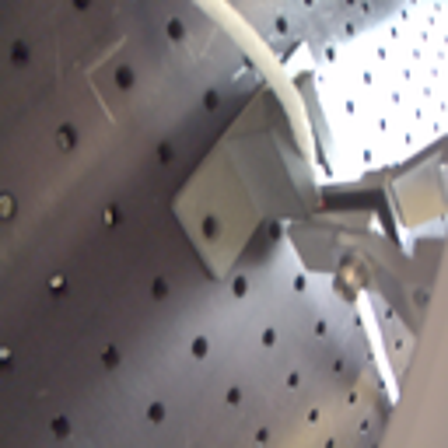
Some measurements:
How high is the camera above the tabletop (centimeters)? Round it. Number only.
12
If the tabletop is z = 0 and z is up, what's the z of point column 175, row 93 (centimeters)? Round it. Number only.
0
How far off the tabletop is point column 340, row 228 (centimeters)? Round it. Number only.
4
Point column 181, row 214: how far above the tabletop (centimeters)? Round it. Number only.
0
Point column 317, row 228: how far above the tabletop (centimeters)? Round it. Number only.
3
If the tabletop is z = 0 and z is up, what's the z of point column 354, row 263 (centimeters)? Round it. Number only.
5
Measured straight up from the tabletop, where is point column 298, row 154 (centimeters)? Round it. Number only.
3
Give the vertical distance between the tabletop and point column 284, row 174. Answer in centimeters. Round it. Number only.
3
